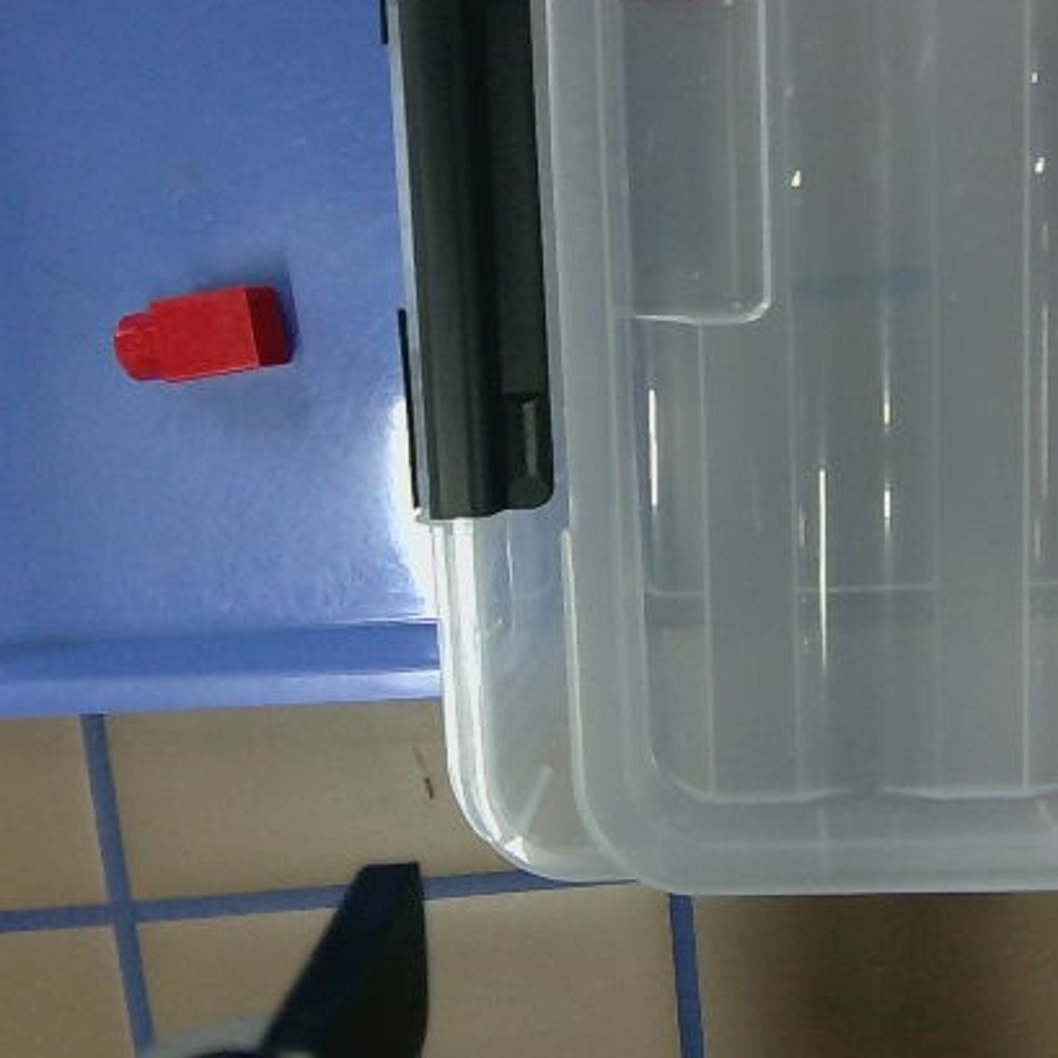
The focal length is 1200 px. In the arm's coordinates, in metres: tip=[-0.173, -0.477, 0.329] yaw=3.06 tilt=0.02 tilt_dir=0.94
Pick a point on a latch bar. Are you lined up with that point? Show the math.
Latch bar: at (474, 179)
Where the gripper would land: (744, 485)
Gap right in the image ≈ -0.072 m
Gap up in the image ≈ 0.106 m
Image right, in the arm's axes = (cos(yaw), sin(yaw)) = (cos(3.06), sin(3.06)) = (-0.997, 0.082)
Image up, in the arm's axes = (-sin(yaw), cos(yaw)) = (-0.082, -0.997)
Move = gap right · image right + gap up · image up = -0.072 · (-0.997, 0.082) + 0.106 · (-0.082, -0.997) = (0.063, -0.112) m
New position = tip + move = (-0.173, -0.477) + (0.063, -0.112) = (-0.110, -0.589) m
Length of the move = √(0.063² + (-0.112)²) = 0.129 m
Lined up (within 0.02 m)? 0.129 ≥ 0.02, so no
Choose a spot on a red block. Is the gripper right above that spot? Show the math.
Red block: at (203, 334)
Where the gripper would land: (744, 485)
Gap right in the image ≈ -0.205 m
Gap up in the image ≈ 0.063 m
Image right, in the arm's axes = (cos(yaw), sin(yaw)) = (cos(3.06), sin(3.06)) = (-0.997, 0.082)
Image up, in the arm's axes = (-sin(yaw), cos(yaw)) = (-0.082, -0.997)
Move = gap right · image right + gap up · image up = -0.205 · (-0.997, 0.082) + 0.063 · (-0.082, -0.997) = (0.199, -0.080) m
New position = tip + move = (-0.173, -0.477) + (0.199, -0.080) = (0.026, -0.557) m
Length of the move = √(0.199² + (-0.080)²) = 0.214 m
Lined up (within 0.02 m)? 0.214 ≥ 0.02, so no
